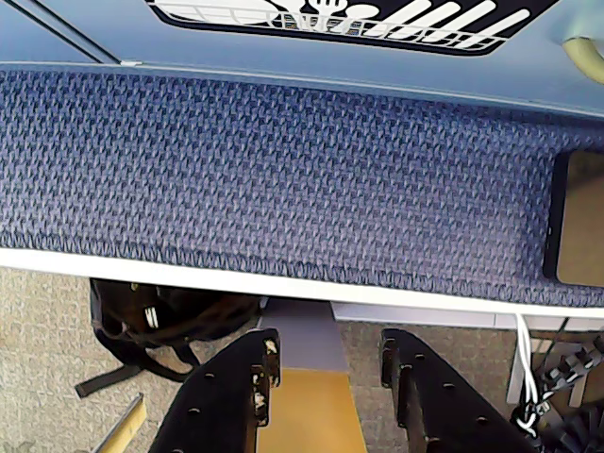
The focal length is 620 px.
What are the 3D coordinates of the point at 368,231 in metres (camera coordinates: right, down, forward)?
(0.021, 0.004, 0.289)

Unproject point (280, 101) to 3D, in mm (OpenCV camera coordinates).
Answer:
(-19, -56, 281)

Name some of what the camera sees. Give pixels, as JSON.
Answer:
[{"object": "dark bag", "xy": [161, 317]}]

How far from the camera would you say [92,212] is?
0.286 meters

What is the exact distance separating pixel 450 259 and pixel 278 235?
0.082m

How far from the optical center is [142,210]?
11.26 inches

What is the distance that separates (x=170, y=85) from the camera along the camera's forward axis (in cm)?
27.9

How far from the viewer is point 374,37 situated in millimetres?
221

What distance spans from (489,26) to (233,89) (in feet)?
0.409

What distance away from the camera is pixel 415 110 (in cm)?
28.4

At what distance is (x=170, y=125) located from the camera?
0.923 ft

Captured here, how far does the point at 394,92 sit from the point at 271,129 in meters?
0.059

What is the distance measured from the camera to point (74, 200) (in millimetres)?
285

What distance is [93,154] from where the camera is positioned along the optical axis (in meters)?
0.283
